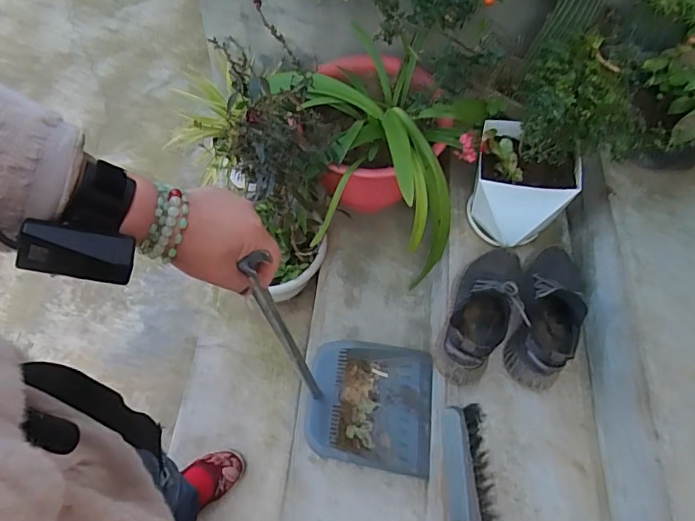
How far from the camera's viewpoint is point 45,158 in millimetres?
320

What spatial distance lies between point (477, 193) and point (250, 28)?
2.342 feet

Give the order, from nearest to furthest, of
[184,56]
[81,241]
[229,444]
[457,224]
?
[81,241] < [457,224] < [229,444] < [184,56]

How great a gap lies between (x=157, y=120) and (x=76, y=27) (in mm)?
807

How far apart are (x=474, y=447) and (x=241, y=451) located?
598mm

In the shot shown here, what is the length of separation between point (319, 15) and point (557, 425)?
101.1cm

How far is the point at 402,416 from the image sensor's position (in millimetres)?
994

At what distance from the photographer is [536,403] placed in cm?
89.9

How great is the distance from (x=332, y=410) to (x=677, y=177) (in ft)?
2.54

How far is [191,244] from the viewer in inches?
15.13

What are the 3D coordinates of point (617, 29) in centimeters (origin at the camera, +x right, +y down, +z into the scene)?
(51.5, -44.4, 95.2)

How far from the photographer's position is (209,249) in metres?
0.39

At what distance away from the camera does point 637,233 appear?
0.88 metres

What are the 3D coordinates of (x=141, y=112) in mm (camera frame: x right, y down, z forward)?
(-831, -600, 1943)

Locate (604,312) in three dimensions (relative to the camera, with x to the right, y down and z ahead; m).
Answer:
(0.456, 0.090, 0.913)

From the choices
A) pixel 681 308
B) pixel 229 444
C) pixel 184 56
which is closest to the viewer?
pixel 681 308

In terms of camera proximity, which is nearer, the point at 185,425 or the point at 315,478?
the point at 315,478

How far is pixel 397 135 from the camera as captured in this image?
3.257ft

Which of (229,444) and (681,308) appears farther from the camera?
(229,444)

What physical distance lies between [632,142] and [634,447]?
0.47m

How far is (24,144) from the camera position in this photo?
31.3cm

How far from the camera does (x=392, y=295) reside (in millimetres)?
1160
